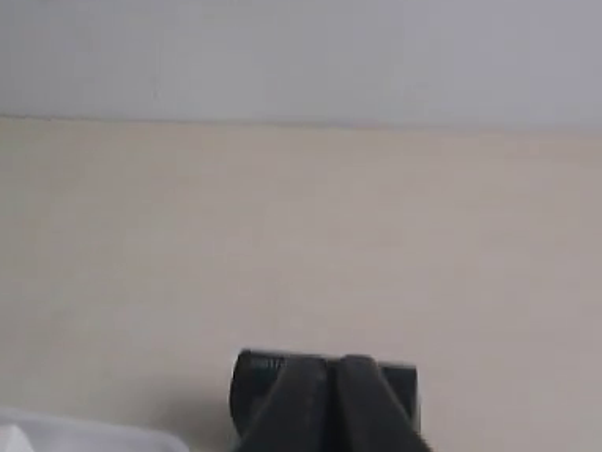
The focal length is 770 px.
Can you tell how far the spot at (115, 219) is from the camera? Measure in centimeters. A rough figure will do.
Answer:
62 cm
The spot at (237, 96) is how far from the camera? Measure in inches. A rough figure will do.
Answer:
27 in
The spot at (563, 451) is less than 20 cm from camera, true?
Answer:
No
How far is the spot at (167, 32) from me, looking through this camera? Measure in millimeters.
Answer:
666 mm
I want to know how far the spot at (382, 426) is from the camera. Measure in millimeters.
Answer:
94 mm
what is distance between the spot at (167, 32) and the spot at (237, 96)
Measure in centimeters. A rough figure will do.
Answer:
8 cm
